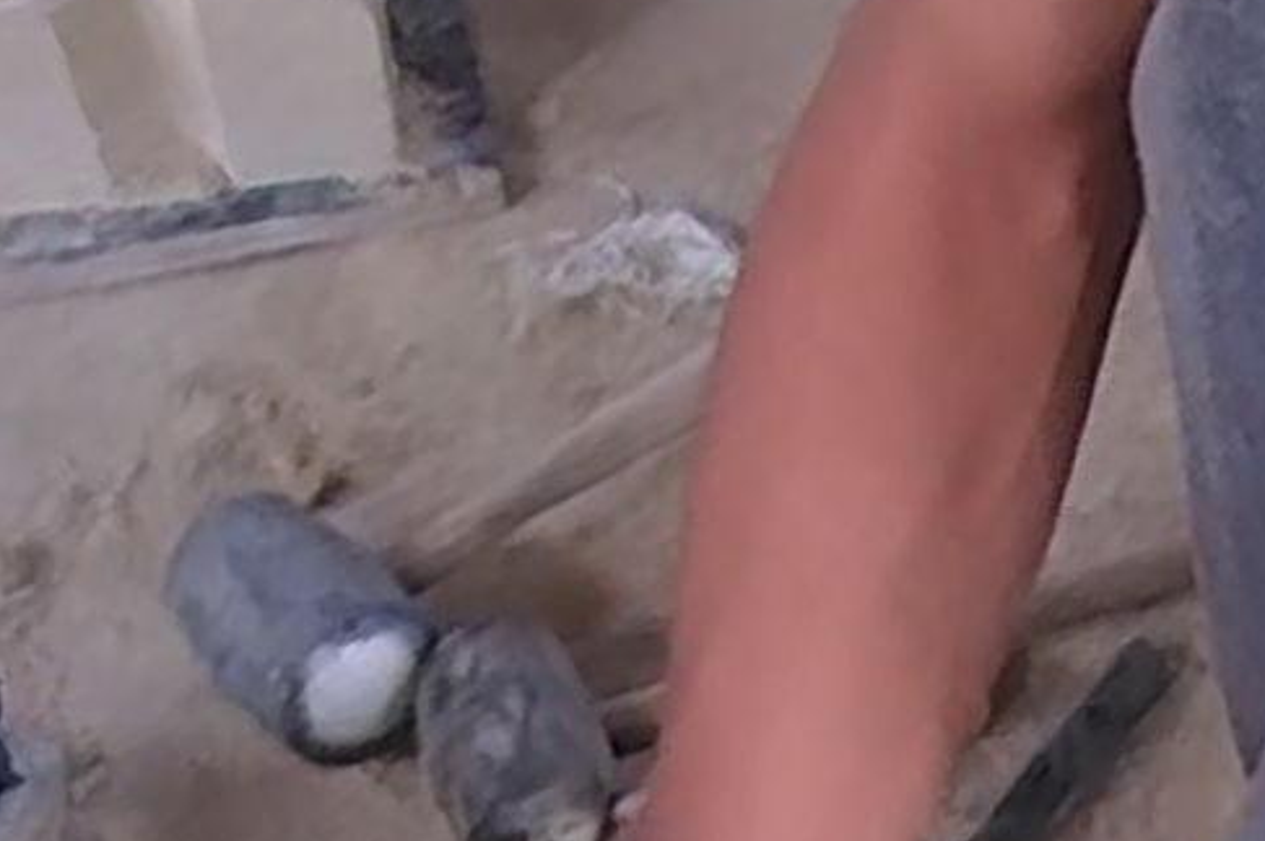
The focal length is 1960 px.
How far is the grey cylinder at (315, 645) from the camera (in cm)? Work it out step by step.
Edge pixels: (178, 539), (410, 729)
Real size ≈ 10.8 cm
Apparent size = √((410 - 178)² + (729 - 539)²) = 300 px
Depth = focal length · real size / apparent size = 1960 · 10.8 / 300 = 70.6 cm
